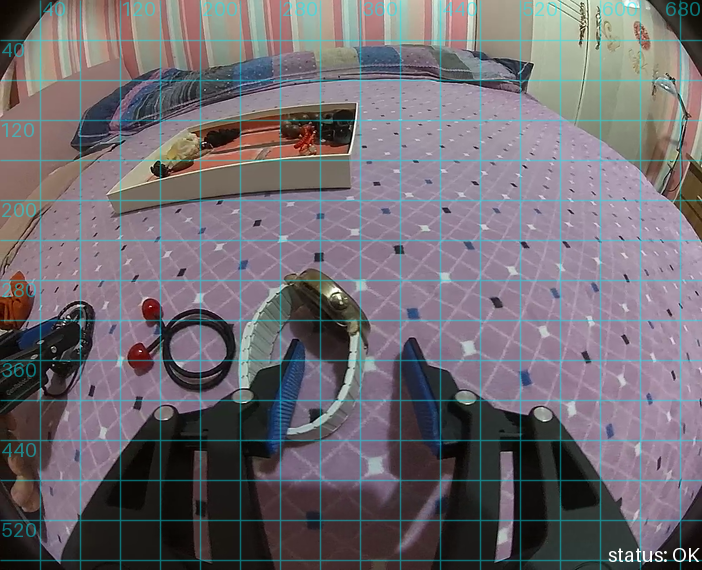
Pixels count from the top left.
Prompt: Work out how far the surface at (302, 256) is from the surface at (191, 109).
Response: 105.7 centimetres

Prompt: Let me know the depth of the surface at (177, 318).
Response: 14.1 centimetres

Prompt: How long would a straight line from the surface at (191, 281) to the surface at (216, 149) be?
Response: 29.8 centimetres

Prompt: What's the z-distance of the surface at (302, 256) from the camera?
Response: 18.1 centimetres

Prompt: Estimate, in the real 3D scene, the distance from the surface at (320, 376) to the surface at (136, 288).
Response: 16.6 centimetres

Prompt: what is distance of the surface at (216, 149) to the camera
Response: 35.8 centimetres

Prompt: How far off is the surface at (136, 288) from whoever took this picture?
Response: 16.6 centimetres

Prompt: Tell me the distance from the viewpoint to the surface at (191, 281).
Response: 16.9 centimetres

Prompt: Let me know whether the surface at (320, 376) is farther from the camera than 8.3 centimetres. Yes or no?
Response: yes

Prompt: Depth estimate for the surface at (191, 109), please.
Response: 77.4 centimetres

